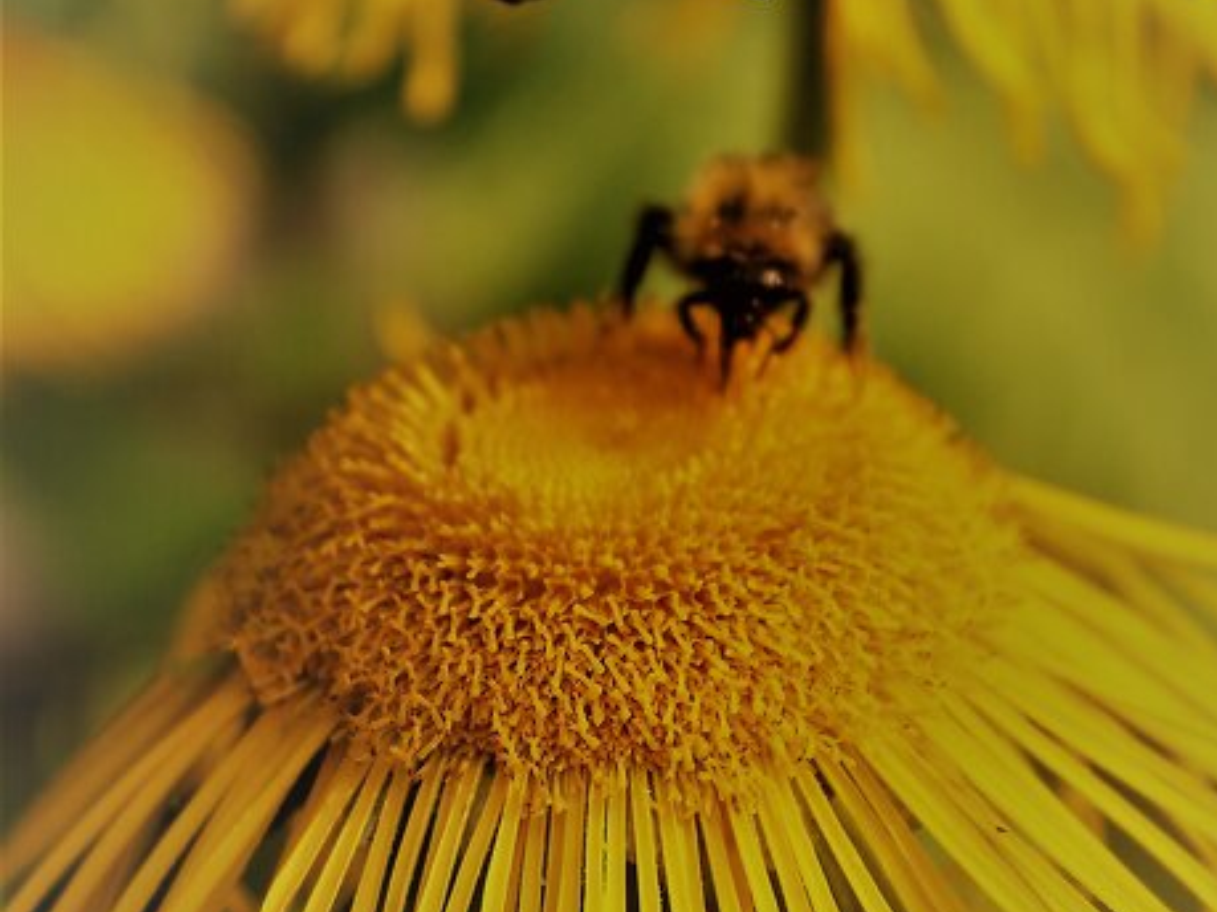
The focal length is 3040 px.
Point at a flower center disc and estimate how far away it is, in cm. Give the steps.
Location: (621, 558)
Edge pixels: (224, 566), (1011, 542)
Size in the image = √((1011 - 224)² + (566 - 542)²) = 787 px
Physical size ≈ 4.1 cm
Depth = focal length × physical size / size in the image = 3040 × 4.1 / 787 = 15.8 cm
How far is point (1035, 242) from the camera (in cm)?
21.6
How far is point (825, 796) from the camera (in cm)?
15.3
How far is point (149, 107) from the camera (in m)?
0.209
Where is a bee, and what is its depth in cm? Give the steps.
Location: (749, 253)
Edge pixels: (632, 242), (860, 266)
Size in the image = √((860 - 632)² + (266 - 242)²) = 229 px
Physical size ≈ 1.3 cm
Depth = focal length × physical size / size in the image = 3040 × 1.3 / 229 = 17.3 cm
